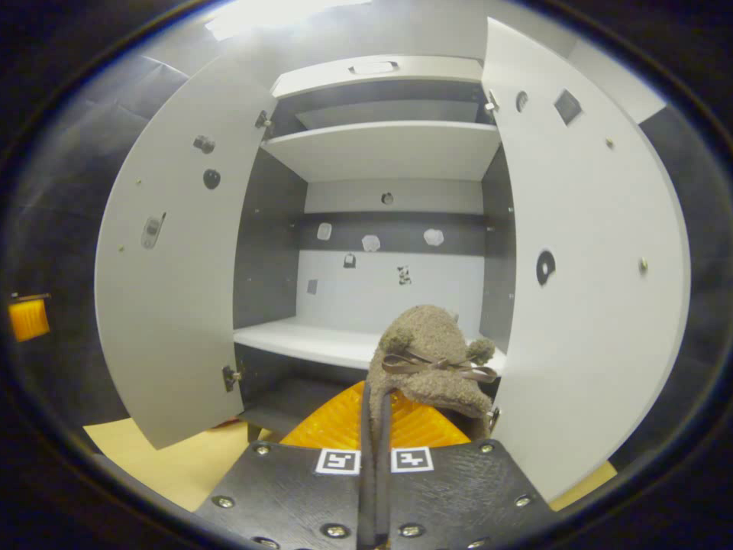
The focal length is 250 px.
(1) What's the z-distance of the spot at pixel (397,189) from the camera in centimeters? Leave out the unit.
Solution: 62.8
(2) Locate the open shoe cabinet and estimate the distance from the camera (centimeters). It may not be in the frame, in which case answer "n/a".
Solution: (381,153), 49.2 cm
